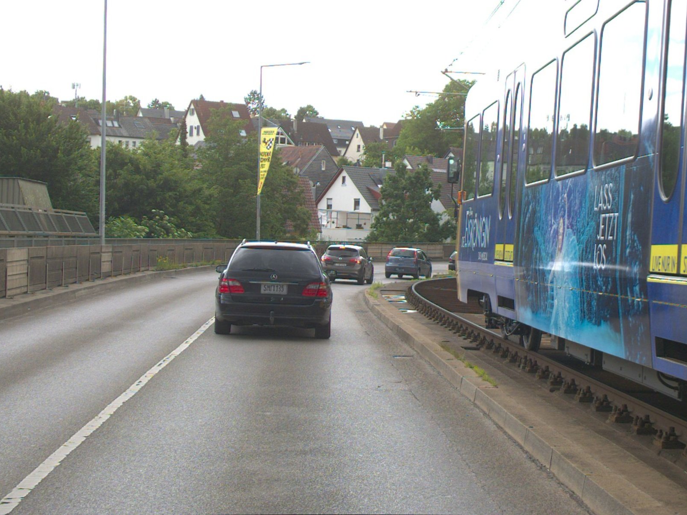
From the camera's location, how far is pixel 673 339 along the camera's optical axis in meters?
8.99

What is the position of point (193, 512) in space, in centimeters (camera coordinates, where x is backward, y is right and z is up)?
(-814, -83, -140)

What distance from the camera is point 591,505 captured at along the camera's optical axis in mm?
8482

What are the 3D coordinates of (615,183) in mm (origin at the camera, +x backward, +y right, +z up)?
(-10836, 2000, 541)

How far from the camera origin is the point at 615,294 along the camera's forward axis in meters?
10.6

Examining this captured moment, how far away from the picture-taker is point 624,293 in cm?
1008

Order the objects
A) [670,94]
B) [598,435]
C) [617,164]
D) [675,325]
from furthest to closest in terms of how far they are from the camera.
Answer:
[617,164], [598,435], [670,94], [675,325]

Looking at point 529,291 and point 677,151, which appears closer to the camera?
point 677,151

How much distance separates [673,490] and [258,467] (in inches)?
116

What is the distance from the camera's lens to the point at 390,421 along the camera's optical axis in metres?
12.6

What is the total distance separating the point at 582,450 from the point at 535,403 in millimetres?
2980

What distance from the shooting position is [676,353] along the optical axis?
9.44 m

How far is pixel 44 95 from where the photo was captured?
7775 cm

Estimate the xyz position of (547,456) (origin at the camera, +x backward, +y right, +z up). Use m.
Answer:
(-10.27, 1.42, -1.38)

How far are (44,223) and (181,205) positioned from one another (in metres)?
39.0

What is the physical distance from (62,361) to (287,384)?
10.9 feet

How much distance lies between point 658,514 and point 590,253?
4398mm

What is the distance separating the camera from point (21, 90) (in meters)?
73.7

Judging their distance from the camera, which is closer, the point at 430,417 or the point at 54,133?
the point at 430,417

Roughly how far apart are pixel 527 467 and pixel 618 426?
1.92 meters

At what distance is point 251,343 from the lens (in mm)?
20945

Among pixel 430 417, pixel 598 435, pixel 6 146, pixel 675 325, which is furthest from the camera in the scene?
pixel 6 146

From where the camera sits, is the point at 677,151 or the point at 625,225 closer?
the point at 677,151
